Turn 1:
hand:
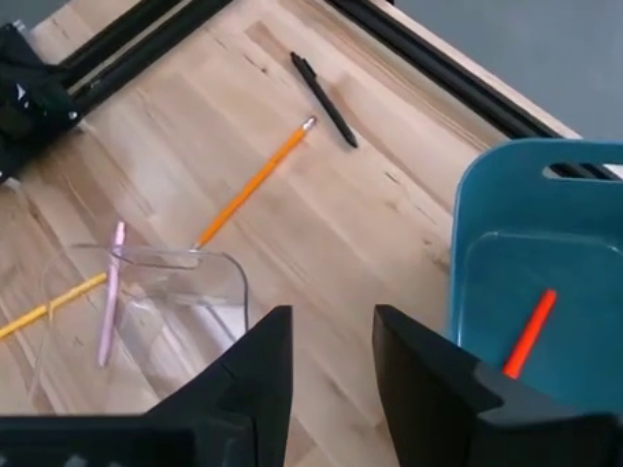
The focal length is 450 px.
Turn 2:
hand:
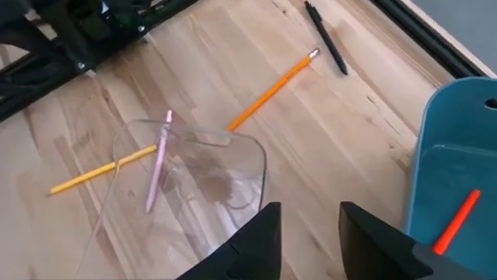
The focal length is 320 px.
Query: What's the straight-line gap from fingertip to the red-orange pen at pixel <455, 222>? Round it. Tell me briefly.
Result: About 0.33 meters.
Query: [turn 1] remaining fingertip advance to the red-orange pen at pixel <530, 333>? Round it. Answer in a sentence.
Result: The red-orange pen at pixel <530, 333> is 0.22 meters ahead.
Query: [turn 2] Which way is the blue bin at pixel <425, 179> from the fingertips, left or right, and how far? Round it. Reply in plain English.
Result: Roughly 0.16 meters to the right for the blue bin at pixel <425, 179>.
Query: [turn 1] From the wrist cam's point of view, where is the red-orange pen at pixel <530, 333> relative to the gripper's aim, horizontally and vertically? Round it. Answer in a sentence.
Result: 0.18 meters to the right and 0.14 meters down should do it.
